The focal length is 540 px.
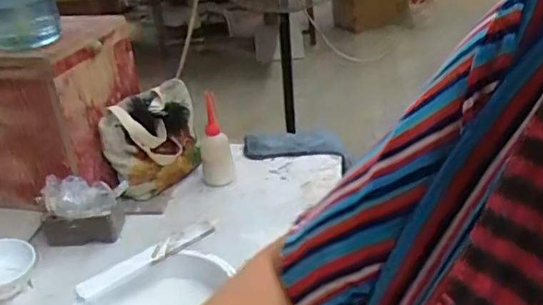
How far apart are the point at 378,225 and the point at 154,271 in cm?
53.0

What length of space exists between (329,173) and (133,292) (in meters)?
0.468

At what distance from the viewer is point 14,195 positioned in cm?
100.7

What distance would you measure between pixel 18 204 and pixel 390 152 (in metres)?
0.931

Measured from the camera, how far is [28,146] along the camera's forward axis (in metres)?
0.943

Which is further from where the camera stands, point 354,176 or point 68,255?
point 68,255

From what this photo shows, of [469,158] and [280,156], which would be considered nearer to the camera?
[469,158]

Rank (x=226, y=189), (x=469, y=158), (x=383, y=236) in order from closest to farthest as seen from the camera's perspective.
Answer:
1. (x=469, y=158)
2. (x=383, y=236)
3. (x=226, y=189)

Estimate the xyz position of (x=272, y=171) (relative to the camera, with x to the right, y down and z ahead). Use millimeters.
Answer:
(2, 37, 1090)

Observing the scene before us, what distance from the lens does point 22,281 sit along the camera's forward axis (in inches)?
31.76

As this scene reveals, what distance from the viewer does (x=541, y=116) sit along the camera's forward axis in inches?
7.31

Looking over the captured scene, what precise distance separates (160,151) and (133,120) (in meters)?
0.090

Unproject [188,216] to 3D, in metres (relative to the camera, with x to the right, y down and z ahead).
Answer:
(-0.151, 0.117, 0.980)

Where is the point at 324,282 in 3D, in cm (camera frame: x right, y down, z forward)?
(2.7, 6.7, 28.1)

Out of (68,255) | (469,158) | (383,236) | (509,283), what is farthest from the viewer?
(68,255)

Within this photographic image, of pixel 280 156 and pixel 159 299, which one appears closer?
pixel 159 299

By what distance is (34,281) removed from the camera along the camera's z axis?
821mm

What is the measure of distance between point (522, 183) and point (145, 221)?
82.4cm

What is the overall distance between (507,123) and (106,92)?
0.941 metres

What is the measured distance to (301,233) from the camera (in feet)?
1.002

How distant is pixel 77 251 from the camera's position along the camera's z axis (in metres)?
0.891

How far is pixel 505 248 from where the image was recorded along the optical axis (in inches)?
7.23

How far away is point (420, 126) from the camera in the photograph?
248mm
